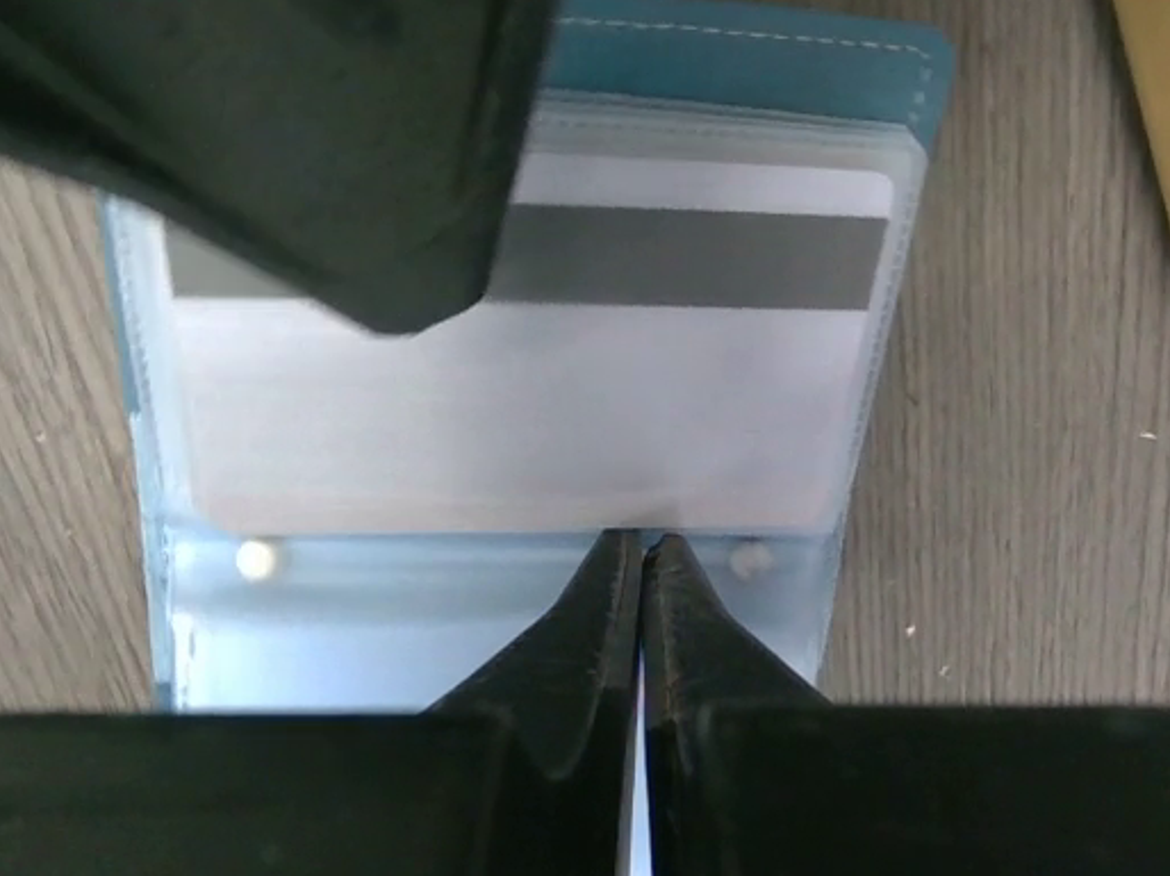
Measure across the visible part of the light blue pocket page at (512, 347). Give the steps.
Real size ≈ 10.0 cm
Opposite edges: (122, 381), (889, 316)
Apparent size = √((889 − 122)² + (381 − 316)²) = 770 px
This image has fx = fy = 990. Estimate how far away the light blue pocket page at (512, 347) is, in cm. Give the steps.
Distance = focal length × real size / apparent size = 990 × 10.0 / 770 = 12.9 cm
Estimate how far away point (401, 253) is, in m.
0.082
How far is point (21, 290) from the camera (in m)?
0.125
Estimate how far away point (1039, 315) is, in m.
0.151
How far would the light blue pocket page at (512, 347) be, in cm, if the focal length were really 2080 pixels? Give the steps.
Distance = focal length × real size / apparent size = 2080 × 10.0 / 770 = 27.0 cm
